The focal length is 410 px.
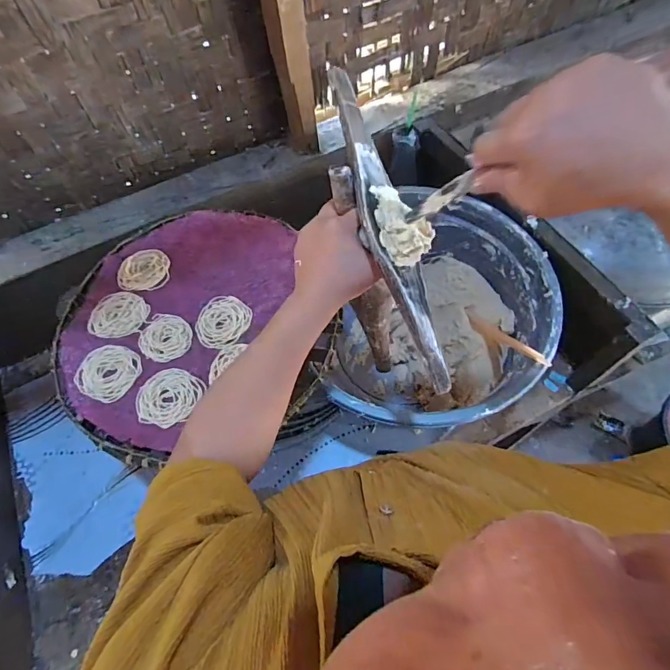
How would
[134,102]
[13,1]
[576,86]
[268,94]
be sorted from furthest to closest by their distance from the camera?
[268,94], [134,102], [13,1], [576,86]

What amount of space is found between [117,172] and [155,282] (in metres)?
0.37

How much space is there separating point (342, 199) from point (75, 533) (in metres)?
0.66

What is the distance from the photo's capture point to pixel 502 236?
674 millimetres

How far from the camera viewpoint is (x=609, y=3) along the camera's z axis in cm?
105.8

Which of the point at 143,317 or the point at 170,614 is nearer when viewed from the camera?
the point at 170,614

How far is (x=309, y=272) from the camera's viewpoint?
1.256ft

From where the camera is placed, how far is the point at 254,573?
0.836ft

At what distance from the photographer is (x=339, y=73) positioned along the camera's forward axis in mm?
380

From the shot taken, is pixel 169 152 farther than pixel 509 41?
No

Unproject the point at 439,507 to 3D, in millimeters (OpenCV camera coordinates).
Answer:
(78, 129, 306)

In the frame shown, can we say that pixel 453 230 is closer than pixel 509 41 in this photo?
Yes

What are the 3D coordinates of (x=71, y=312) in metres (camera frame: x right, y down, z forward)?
(-0.375, -0.033, 0.583)

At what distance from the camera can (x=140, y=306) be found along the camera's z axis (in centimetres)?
58.2

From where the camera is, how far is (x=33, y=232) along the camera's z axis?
0.83 m

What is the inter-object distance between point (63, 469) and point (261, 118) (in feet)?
2.50

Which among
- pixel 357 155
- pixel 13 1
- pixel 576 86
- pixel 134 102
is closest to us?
pixel 576 86

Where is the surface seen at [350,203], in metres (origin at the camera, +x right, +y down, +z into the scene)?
(0.014, -0.120, 0.376)

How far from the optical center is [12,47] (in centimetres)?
58.2

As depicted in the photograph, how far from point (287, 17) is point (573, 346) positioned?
2.524 feet

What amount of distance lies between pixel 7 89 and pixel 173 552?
742 mm

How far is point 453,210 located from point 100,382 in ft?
2.00

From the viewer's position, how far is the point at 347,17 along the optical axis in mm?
780
